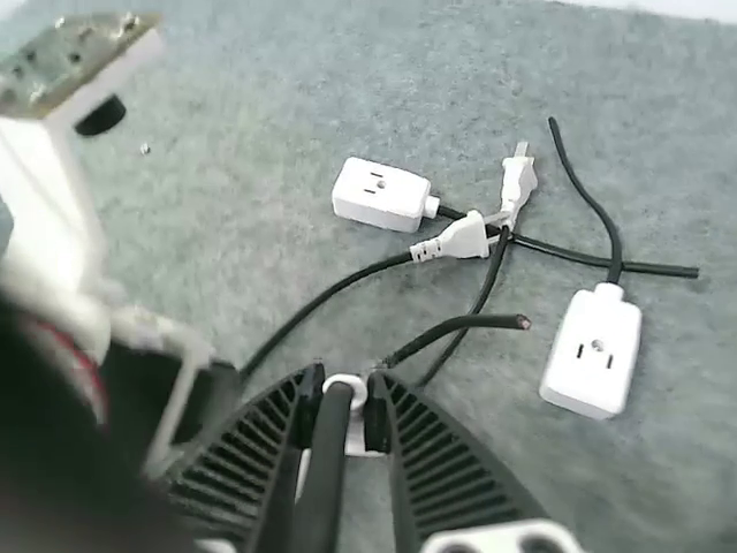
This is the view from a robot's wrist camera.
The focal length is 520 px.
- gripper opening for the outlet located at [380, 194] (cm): 3.3
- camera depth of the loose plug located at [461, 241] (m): 0.259
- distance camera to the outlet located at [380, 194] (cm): 27.5
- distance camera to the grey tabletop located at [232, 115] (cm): 36.1
